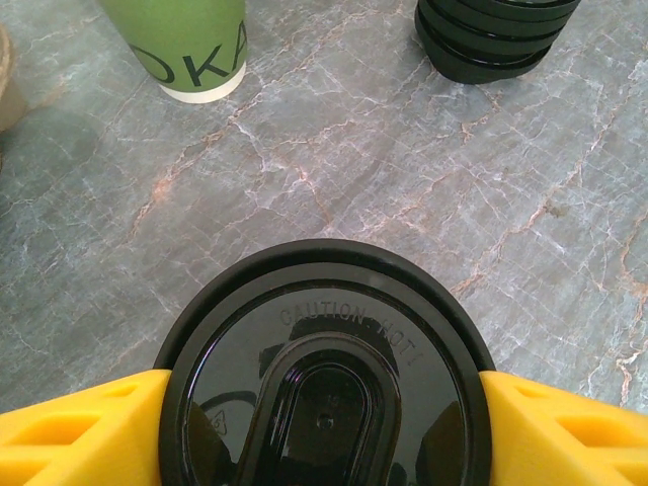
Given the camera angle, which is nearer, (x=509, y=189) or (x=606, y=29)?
(x=509, y=189)

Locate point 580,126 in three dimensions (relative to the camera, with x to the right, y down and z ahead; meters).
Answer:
(0.172, -0.078, 0.260)

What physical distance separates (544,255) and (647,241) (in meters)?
0.07

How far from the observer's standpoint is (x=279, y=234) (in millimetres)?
230

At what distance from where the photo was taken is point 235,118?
0.25 m

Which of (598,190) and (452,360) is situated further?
(598,190)

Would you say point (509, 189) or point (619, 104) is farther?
point (619, 104)

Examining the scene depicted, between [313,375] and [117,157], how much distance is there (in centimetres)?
21.4

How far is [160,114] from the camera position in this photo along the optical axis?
9.89 inches

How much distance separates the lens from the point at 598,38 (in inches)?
11.13

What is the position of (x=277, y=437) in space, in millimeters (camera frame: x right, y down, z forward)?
(-8, 39, 81)

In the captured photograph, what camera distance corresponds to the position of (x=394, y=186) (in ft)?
0.79

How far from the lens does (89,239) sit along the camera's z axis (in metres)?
0.23

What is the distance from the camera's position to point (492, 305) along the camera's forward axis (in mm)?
222

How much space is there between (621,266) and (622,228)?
2.5 centimetres

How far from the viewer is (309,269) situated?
0.09 meters

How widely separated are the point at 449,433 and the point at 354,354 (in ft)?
0.08

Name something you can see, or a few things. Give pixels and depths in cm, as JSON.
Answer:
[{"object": "takeout coffee", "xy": [324, 344], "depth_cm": 8.5}, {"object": "table", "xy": [354, 182], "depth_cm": 24.2}]
